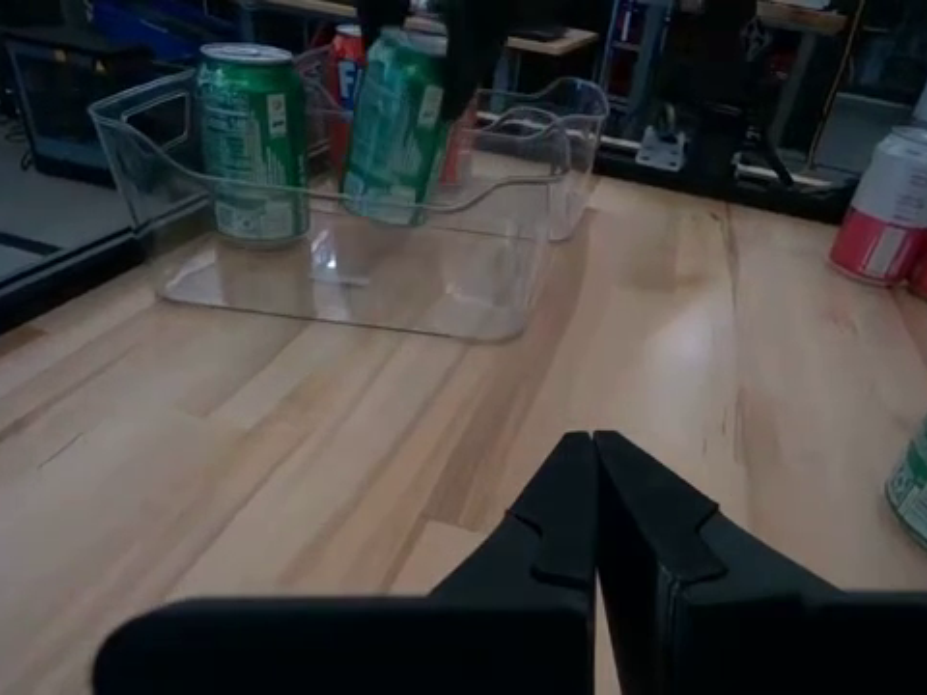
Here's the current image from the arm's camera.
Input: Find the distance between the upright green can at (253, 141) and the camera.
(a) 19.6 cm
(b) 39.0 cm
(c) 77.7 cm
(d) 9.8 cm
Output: (b)
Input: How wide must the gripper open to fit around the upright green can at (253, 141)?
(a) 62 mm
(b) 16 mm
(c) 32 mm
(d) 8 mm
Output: (a)
